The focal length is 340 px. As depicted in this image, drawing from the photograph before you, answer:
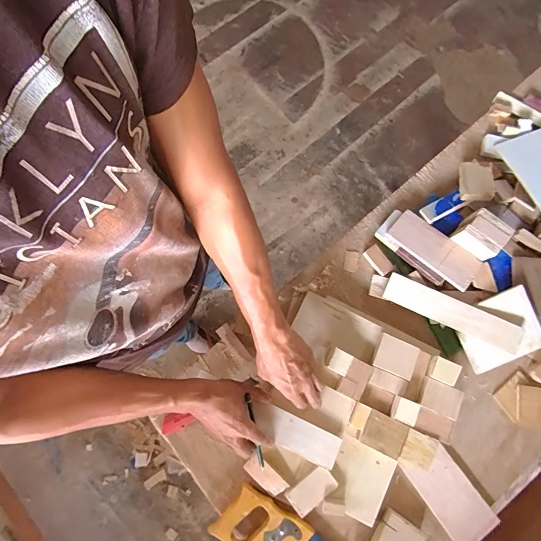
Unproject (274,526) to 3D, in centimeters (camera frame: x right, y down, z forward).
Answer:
(0.6, 42.3, 56.0)

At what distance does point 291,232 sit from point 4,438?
1.239 m

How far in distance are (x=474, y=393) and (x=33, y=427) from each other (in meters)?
0.680

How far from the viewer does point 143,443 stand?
1292mm

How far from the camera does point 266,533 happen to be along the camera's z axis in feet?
1.833

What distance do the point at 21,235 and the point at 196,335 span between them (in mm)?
1165

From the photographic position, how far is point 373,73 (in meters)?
1.537

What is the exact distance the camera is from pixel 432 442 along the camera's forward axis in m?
0.565

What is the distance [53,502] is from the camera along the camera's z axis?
123.9 centimetres

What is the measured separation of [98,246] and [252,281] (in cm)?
19.8

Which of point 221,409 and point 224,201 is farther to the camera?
point 221,409

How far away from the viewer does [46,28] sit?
0.552 ft

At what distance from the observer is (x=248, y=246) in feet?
1.320

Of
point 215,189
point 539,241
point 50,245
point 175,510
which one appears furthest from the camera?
point 175,510

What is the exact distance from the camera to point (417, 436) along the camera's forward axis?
56.3cm

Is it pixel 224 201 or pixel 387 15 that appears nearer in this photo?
pixel 224 201

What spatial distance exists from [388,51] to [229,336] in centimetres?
159.2

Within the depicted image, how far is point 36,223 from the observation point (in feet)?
0.661

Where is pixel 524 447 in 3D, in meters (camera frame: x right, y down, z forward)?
(0.453, 0.316, 0.603)

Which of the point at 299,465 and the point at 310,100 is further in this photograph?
the point at 310,100

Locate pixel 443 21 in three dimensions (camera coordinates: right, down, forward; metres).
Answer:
(0.827, -1.190, 1.619)

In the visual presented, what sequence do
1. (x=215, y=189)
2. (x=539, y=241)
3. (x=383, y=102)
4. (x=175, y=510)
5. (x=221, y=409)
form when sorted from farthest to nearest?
(x=383, y=102) → (x=175, y=510) → (x=539, y=241) → (x=221, y=409) → (x=215, y=189)

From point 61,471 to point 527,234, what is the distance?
5.346ft
